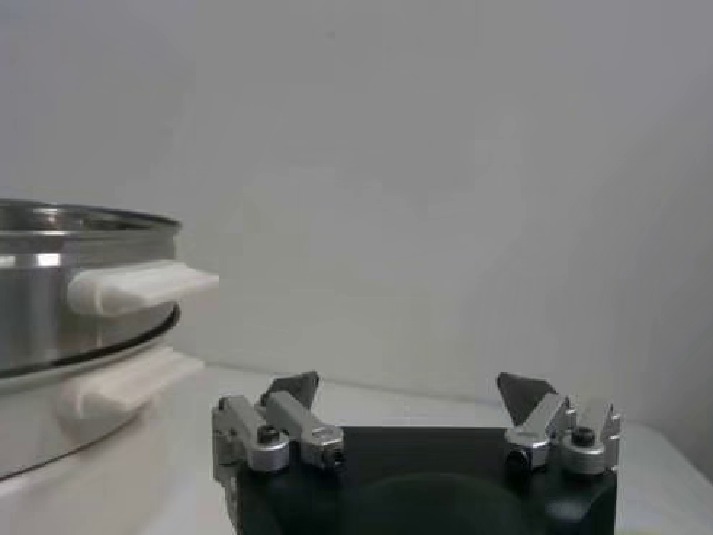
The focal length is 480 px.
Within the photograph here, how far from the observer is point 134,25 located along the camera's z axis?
667 millimetres

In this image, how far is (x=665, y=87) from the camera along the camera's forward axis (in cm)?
54.1

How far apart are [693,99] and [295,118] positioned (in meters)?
0.490

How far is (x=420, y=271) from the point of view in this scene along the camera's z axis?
0.622 m

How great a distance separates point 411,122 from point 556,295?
28.8 cm

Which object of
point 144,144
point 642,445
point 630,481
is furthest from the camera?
point 144,144

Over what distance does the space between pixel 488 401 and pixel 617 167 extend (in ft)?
1.117

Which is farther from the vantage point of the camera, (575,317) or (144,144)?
(144,144)

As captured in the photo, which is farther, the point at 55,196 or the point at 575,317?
the point at 55,196

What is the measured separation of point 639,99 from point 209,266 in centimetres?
59.5

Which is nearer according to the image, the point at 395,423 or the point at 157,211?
the point at 395,423

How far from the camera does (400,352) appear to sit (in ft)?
2.098

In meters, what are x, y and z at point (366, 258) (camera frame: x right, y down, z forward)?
(0.014, -0.012, 0.634)

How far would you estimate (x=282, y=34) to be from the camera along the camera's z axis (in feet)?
2.054

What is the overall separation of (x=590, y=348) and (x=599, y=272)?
0.323 ft

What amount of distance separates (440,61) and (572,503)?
1.849 ft

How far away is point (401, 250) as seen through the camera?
0.623 metres

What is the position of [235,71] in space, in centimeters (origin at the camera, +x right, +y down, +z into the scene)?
(-16.0, -26.0, 64.4)

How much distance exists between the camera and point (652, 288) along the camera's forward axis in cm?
57.0

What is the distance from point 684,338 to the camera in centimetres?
57.0

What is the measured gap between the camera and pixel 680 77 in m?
0.537

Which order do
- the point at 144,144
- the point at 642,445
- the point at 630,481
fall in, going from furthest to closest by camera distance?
the point at 144,144 → the point at 642,445 → the point at 630,481

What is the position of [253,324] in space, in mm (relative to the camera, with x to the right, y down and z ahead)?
(-143, 80, 675)
